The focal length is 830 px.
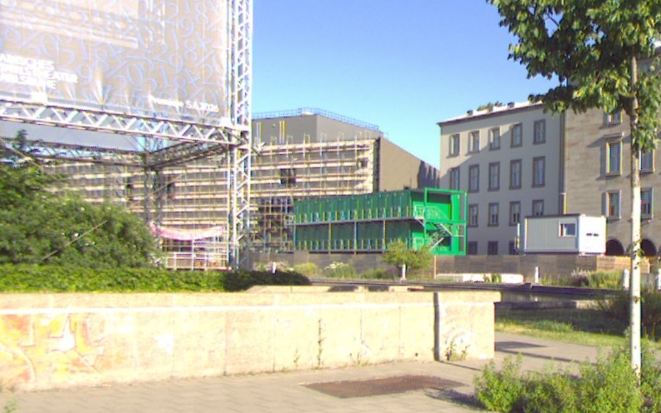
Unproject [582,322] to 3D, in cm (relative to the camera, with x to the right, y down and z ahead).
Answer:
(548, 241, 1733)

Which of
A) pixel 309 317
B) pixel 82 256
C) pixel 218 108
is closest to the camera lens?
pixel 309 317

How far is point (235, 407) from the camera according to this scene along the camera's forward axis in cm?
772

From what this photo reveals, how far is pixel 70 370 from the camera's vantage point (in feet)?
29.2

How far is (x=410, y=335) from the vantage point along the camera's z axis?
36.3 ft

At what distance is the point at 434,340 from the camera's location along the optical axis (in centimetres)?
1131

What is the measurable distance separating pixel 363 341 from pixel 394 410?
3.23m

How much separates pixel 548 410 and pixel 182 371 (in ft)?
13.9

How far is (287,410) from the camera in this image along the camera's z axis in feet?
24.4

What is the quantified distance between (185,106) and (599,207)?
2441 inches

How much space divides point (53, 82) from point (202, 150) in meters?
3.74

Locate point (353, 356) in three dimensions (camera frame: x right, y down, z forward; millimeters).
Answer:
(300, 1852, 10594)

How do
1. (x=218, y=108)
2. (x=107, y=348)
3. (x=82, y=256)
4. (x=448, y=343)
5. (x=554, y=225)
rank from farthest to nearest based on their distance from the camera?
(x=554, y=225), (x=218, y=108), (x=82, y=256), (x=448, y=343), (x=107, y=348)

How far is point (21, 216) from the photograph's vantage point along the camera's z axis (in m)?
16.4

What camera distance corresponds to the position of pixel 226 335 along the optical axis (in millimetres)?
9742

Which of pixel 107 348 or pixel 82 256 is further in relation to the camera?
pixel 82 256

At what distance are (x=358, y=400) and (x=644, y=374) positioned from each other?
2888mm

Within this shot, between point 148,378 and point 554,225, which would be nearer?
point 148,378

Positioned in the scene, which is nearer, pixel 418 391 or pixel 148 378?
pixel 418 391

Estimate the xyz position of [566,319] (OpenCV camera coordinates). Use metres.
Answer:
(5.25, 2.41, 17.80)

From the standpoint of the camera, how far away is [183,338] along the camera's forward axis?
9503mm

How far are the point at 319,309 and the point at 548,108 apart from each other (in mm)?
3782

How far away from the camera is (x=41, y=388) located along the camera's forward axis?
8.64 meters
